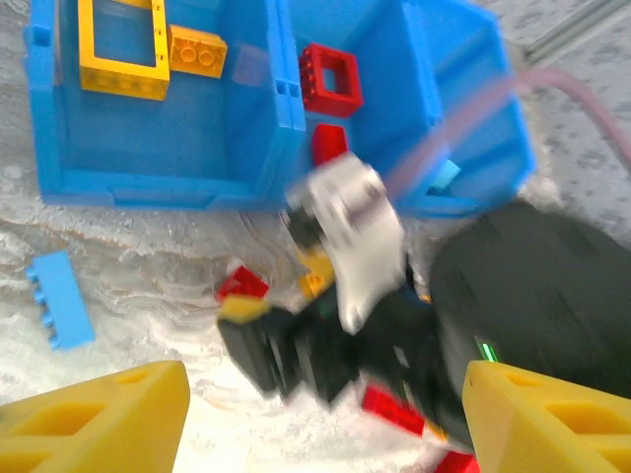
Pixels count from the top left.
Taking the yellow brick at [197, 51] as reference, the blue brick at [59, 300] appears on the left side in the photo.
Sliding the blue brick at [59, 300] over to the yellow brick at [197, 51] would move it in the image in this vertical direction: up.
